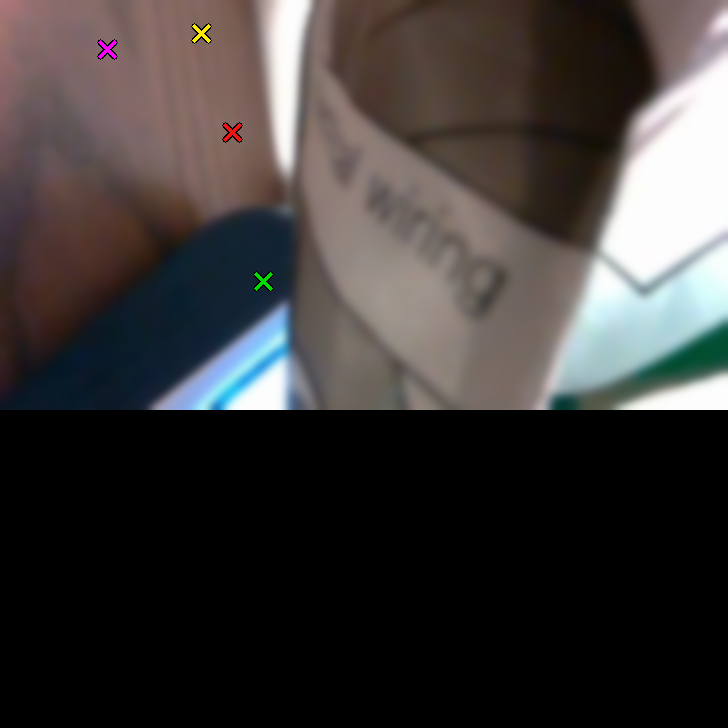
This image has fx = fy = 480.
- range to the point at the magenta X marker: 6.1 in
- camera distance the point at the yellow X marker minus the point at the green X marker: 1.6 in
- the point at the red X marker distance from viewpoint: 8.5 in
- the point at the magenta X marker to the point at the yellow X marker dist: 1.7 in
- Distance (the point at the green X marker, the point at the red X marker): 3.6 in
